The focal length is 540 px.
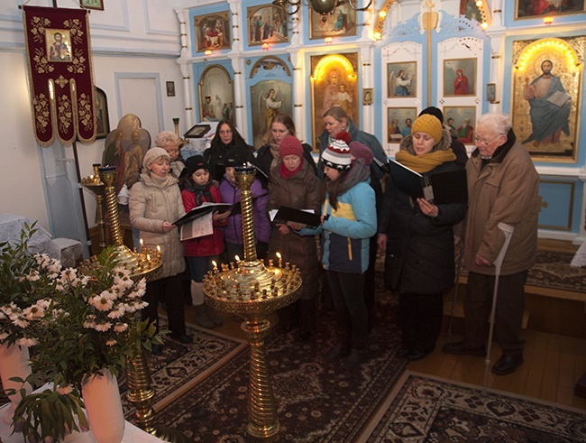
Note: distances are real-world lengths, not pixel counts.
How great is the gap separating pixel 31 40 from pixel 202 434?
565cm

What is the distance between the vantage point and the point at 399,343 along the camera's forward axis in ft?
16.1

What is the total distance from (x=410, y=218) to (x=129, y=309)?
2.67 meters

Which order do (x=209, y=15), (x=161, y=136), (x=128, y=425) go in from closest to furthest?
(x=128, y=425)
(x=161, y=136)
(x=209, y=15)

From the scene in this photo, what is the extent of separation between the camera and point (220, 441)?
3.66 meters

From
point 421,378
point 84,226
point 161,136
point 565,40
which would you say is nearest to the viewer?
point 421,378

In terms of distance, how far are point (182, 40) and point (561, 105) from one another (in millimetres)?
6589

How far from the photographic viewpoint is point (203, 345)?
5.09 metres

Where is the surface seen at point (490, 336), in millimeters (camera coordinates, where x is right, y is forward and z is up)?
(1478, 4051, -862)

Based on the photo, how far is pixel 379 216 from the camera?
4.57 metres

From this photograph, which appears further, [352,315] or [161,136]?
[161,136]

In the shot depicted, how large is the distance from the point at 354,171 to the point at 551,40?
13.6 feet

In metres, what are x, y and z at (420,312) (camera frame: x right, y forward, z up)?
(1.05, 4.48, -0.75)

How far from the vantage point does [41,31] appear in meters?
7.00

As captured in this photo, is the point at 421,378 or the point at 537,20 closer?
the point at 421,378

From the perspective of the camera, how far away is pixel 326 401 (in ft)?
13.4

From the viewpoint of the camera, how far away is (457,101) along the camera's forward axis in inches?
293

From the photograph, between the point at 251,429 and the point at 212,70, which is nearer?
the point at 251,429

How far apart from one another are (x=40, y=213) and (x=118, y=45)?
3090 mm

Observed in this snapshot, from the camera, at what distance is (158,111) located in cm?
995

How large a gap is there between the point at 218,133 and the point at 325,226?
2.11m

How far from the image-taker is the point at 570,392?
4.04 meters

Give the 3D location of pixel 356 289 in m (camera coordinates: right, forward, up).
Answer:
(0.50, 4.30, -0.54)
